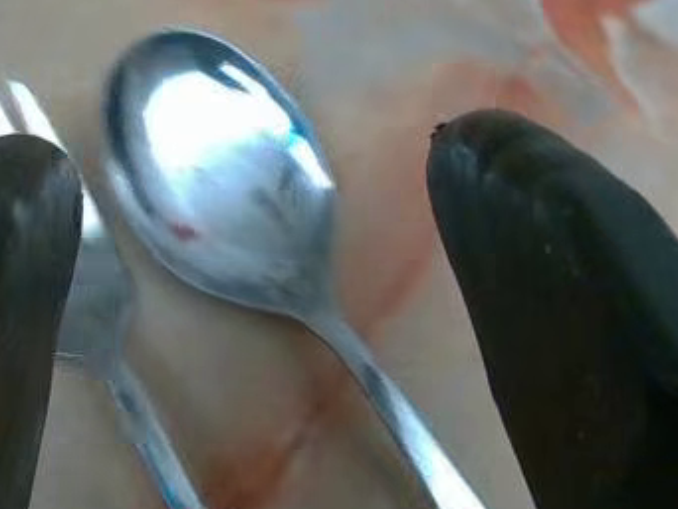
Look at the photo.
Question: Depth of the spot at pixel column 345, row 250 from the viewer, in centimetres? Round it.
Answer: The camera is 16 centimetres from the spot at pixel column 345, row 250.

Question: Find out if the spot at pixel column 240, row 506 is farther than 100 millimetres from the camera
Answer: yes

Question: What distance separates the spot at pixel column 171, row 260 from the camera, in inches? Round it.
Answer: It's 5 inches away.

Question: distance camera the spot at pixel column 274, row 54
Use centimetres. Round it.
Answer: That's 19 centimetres.

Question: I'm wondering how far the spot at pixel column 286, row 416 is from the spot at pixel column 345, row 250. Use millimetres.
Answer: 37 millimetres

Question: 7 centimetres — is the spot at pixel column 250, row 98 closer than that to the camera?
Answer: no

